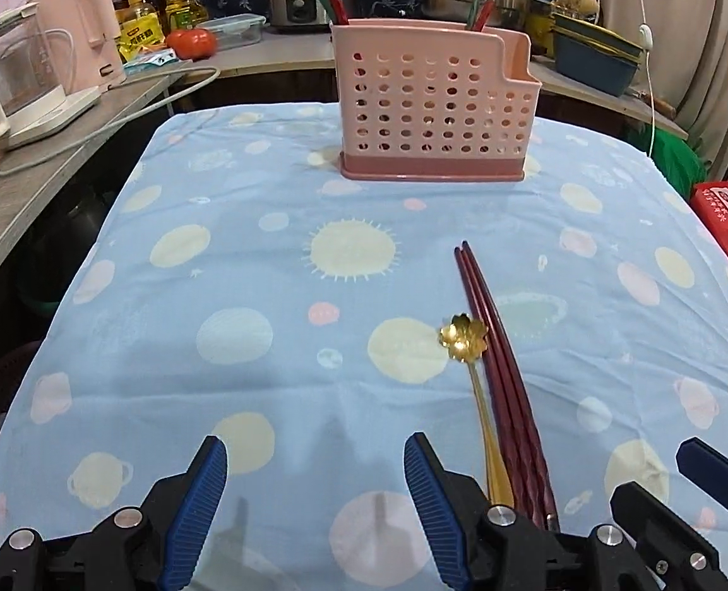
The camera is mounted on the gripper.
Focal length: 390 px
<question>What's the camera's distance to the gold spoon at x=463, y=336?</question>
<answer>Approx. 22.4 centimeters</answer>
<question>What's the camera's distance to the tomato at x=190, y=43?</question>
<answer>Approx. 62.9 centimeters</answer>
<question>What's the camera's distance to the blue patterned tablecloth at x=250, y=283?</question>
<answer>Approx. 25.9 centimeters</answer>
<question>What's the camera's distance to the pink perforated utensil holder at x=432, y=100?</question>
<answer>Approx. 29.9 centimeters</answer>
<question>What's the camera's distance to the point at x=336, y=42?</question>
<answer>Approx. 26.4 centimeters</answer>
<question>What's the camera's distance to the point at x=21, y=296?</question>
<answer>Approx. 46.5 centimeters</answer>
